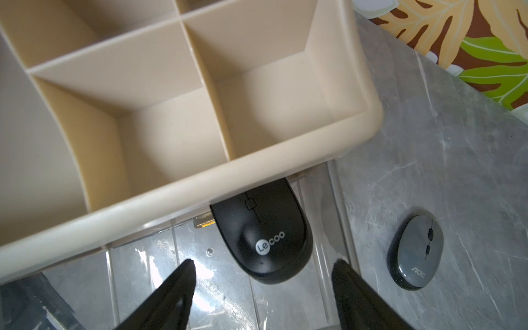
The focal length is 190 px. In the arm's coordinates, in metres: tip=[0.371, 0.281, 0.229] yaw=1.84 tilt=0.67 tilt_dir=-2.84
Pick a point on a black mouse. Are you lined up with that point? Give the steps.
Black mouse: pixel (265, 237)
Where the gripper would land if it went straight down: (264, 257)
Error right in the picture ≈ 0.001 m
Error up in the picture ≈ 0.011 m
Picture right, in the arm's axes = (cos(yaw), sin(yaw)) = (cos(1.84), sin(1.84)) = (-0.266, 0.964)
Picture up, in the arm's axes = (-sin(yaw), cos(yaw)) = (-0.964, -0.266)
Move = error right × picture right + error up × picture up = 0.001 × (-0.266, 0.964) + 0.011 × (-0.964, -0.266) = (-0.011, -0.002) m
Goal = tip + move = (0.371, 0.281) + (-0.011, -0.002) = (0.360, 0.279) m
Distance to move = √((-0.011)² + (-0.002)²) = 0.011 m
Lined up (within 0.02 m)? 0.011 < 0.02, so yes
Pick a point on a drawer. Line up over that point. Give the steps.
Drawer: pixel (159, 257)
Where the gripper would land if it went straight down: (264, 257)
Error right in the picture ≈ -0.177 m
Error up in the picture ≈ -0.051 m
Picture right, in the arm's axes = (cos(yaw), sin(yaw)) = (cos(1.84), sin(1.84)) = (-0.266, 0.964)
Picture up, in the arm's axes = (-sin(yaw), cos(yaw)) = (-0.964, -0.266)
Move = error right × picture right + error up × picture up = -0.177 × (-0.266, 0.964) + (-0.051) × (-0.964, -0.266) = (0.096, -0.157) m
Goal = tip + move = (0.371, 0.281) + (0.096, -0.157) = (0.467, 0.124) m
Distance to move = √(0.096² + (-0.157)²) = 0.184 m
Lined up before moving (within 0.02 m)? 0.184 ≥ 0.02, so no
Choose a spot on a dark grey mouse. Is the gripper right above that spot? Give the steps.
Dark grey mouse: pixel (415, 251)
Where the gripper would land if it went straight down: (264, 257)
Error right in the picture ≈ 0.215 m
Error up in the picture ≈ -0.029 m, ignoring height (the point only appears above the landing spot because of the viewpoint)
Picture right, in the arm's axes = (cos(yaw), sin(yaw)) = (cos(1.84), sin(1.84)) = (-0.266, 0.964)
Picture up, in the arm's axes = (-sin(yaw), cos(yaw)) = (-0.964, -0.266)
Move = error right × picture right + error up × picture up = 0.215 × (-0.266, 0.964) + (-0.029) × (-0.964, -0.266) = (-0.029, 0.215) m
Goal = tip + move = (0.371, 0.281) + (-0.029, 0.215) = (0.342, 0.496) m
Distance to move = √((-0.029)² + 0.215²) = 0.217 m
Lined up (within 0.02 m)? 0.217 ≥ 0.02, so no
